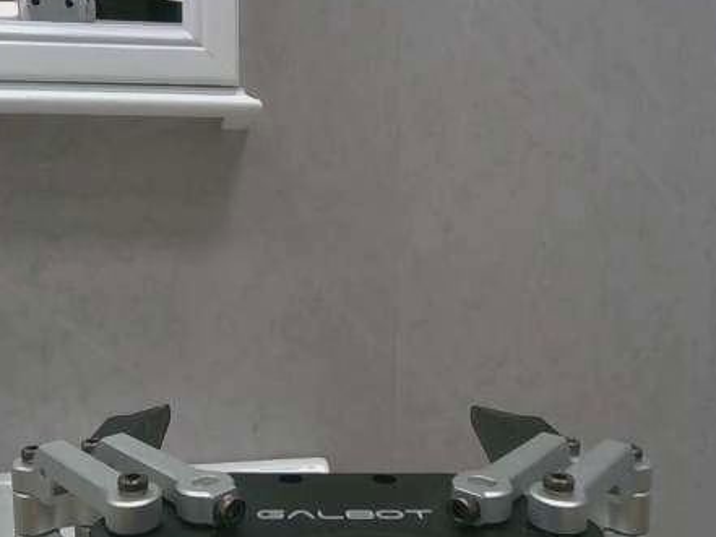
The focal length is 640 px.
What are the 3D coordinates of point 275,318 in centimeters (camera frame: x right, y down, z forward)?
(-8.9, 5.4, 66.8)

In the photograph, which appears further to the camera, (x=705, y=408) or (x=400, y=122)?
(x=705, y=408)

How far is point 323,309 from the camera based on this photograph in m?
0.68

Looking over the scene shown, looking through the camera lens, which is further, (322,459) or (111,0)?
(322,459)

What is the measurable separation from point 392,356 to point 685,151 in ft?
1.35

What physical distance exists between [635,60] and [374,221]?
1.133ft

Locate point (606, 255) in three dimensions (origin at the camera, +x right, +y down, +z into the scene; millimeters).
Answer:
(280, -15, 753)

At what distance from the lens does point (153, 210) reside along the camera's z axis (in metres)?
0.62

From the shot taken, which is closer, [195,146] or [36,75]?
[36,75]

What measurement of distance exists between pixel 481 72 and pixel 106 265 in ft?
1.46

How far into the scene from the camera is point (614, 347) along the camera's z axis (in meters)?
0.77

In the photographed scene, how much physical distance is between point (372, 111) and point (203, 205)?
0.20 m

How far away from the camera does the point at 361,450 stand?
709 mm

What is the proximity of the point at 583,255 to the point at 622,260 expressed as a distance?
0.162 ft

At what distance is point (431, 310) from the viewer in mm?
710

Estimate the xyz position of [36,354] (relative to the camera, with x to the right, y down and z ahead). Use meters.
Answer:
(-0.327, 0.088, 0.611)

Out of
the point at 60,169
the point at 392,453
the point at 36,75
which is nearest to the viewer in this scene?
the point at 36,75

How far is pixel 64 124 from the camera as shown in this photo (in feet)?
1.95

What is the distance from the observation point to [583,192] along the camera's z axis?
0.74 metres

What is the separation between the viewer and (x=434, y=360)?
717 mm

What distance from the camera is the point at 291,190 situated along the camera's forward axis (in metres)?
0.66

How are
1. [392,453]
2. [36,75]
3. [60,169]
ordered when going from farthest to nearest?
1. [392,453]
2. [60,169]
3. [36,75]

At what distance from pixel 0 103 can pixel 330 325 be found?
1.250 ft
